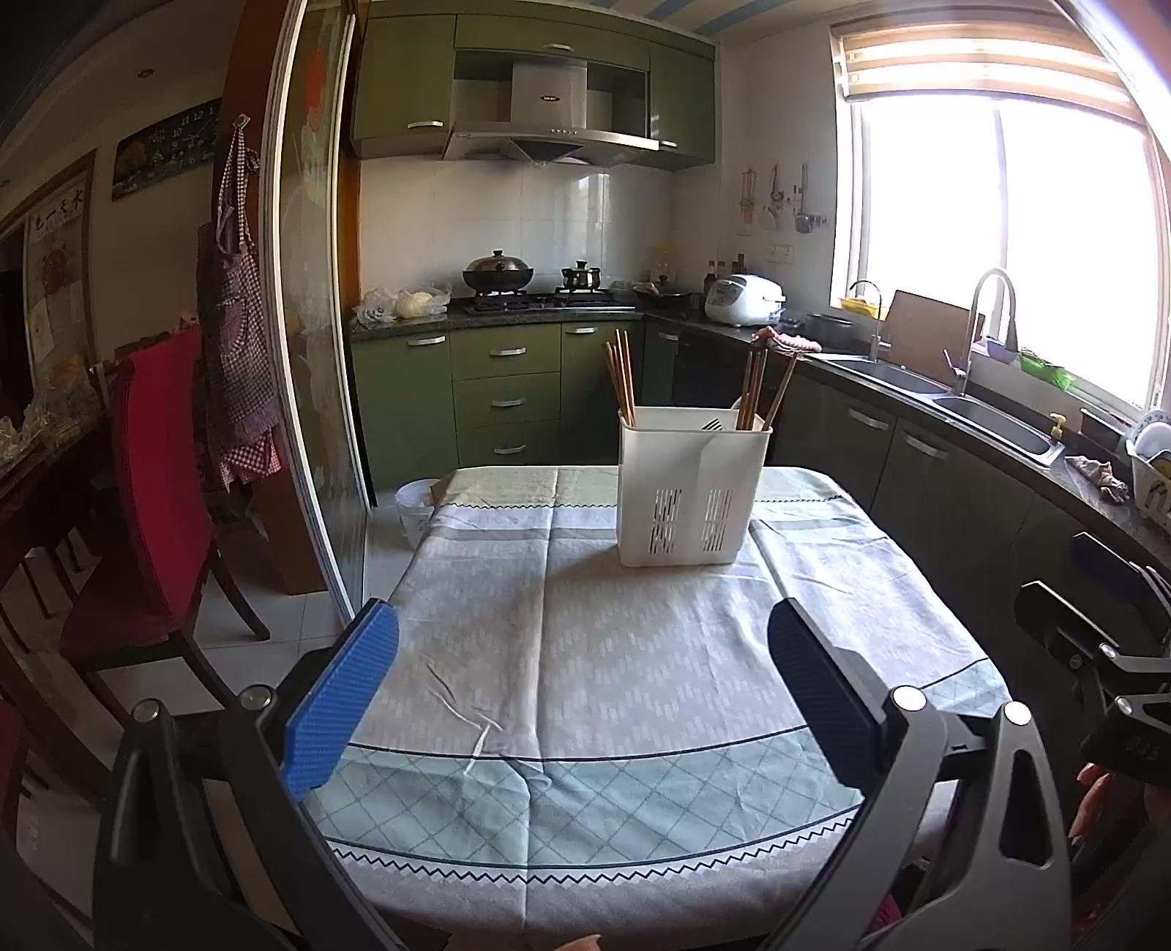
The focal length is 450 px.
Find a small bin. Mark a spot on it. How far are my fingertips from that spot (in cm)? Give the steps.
Where the fingertips would meet: at (581, 597), depth ~ 13.1 cm
Small bin: at (689, 480), depth ~ 41.8 cm
Forward = object depth - fingertip depth = 41.8 - 13.1 = 28.7 cm
Right of the fingertips ~ 10.1 cm
Down from the fingertips ~ -3.4 cm
Distance = sqrt(forward**2 + right**2 + down**2) = sqrt(28.7**2 + 10.1**2 + (-3.4)**2) = 30.6 cm
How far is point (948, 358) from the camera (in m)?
0.96
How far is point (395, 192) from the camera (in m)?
1.74
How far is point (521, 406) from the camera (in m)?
1.92
